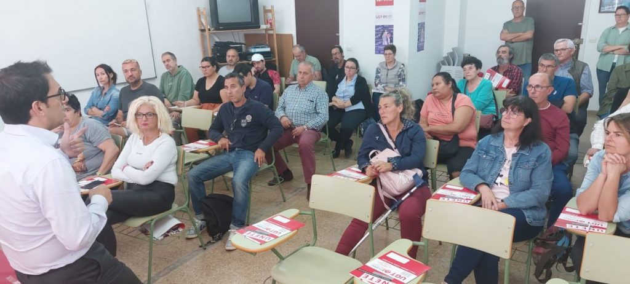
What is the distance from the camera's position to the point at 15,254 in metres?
1.58

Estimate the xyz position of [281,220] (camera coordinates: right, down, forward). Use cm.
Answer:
(-17, 41, 219)

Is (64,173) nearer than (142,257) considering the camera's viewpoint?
Yes

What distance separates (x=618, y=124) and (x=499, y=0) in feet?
16.9

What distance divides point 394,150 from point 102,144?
220 cm

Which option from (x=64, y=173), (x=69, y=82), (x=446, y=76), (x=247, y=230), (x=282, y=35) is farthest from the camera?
(x=282, y=35)

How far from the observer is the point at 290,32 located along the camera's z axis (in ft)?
24.1

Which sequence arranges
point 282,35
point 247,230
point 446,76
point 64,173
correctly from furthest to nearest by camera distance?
point 282,35 → point 446,76 → point 247,230 → point 64,173

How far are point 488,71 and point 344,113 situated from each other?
1.77 m

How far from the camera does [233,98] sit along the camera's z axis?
3.58 meters

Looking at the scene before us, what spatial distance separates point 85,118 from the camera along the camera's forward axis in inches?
129

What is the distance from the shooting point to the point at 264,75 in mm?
5969

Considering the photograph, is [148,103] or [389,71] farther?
[389,71]

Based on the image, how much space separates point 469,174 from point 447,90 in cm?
119

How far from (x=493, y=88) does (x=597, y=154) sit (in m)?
2.28

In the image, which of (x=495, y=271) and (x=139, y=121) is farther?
(x=139, y=121)

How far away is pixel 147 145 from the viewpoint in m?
2.87

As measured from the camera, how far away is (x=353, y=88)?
5402 mm

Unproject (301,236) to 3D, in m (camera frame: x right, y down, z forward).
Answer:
(-0.11, 0.72, 3.24)

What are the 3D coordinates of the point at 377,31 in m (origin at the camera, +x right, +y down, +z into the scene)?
(0.88, -1.56, 5.94)

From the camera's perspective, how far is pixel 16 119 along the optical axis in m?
1.47

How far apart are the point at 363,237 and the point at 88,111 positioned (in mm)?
3642

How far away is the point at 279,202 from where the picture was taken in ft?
12.9
